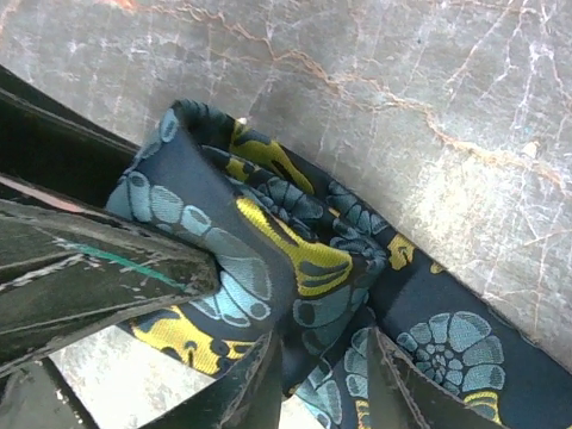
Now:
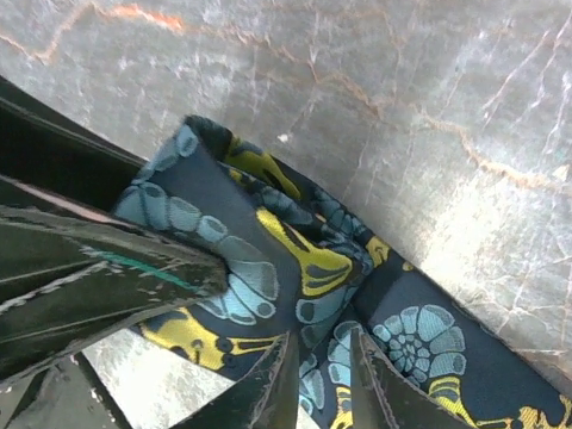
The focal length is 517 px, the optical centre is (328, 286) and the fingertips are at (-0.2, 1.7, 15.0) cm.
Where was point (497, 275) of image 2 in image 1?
[467, 260]
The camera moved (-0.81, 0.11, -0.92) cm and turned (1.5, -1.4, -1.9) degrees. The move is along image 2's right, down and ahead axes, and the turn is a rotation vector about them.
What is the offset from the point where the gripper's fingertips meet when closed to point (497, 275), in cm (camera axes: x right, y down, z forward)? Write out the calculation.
Match in image 1: (467, 260)
Lens distortion: small
Corrected for the turn = (467, 260) rotated by (-1.5, 1.4, 1.9) degrees = (481, 278)
Parallax in x = 481 − 497 = -16 px
Pixels from centre = 481 − 328 = 153 px
Depth = (focal length × move right − pixels from centre × move ahead) / parallax = (517 × (-0.81) − 153 × (-0.92)) / (-16) = (-418.77 − (-140.76)) / (-16) = -278.01 / (-16) = 17.4 cm
Right of the camera = (x − centre x) × depth / focal length = (497 − 328) × 17.4 / 517 = 5.7 cm
Down from the camera = (y − centre y) × depth / focal length = (275 − 286) × 17.4 / 517 = -0.4 cm
From the fingertips = (right, down, depth) − fingertips = (5.7, -0.4, 17.4) − (-0.2, 1.7, 15.0) = (5.9, -2.1, 2.4) cm
Between the fingers? no
